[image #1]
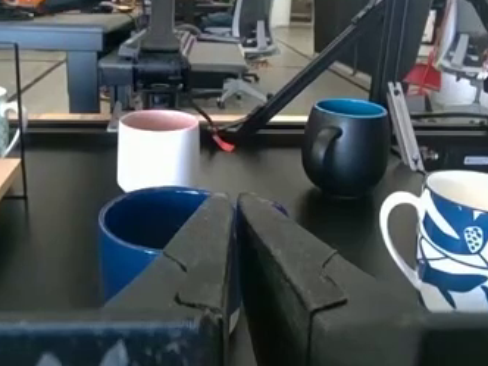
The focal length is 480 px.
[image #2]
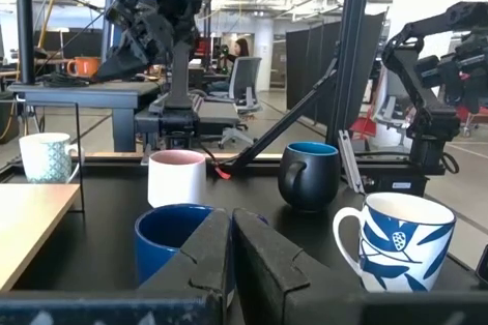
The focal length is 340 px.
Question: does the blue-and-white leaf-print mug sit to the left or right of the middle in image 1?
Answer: right

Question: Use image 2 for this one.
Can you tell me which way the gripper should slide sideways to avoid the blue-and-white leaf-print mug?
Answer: left

